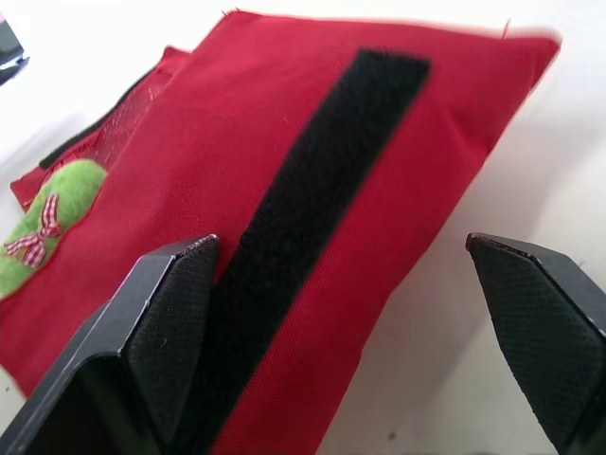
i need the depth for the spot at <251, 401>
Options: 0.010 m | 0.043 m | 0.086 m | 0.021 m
0.086 m
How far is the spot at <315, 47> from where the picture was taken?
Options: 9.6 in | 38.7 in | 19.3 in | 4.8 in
4.8 in
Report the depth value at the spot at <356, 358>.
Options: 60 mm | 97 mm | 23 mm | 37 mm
97 mm
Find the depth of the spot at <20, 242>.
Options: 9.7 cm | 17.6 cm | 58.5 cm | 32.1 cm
17.6 cm
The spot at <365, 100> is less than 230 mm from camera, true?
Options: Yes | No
Yes
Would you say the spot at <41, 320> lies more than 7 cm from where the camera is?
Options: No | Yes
Yes
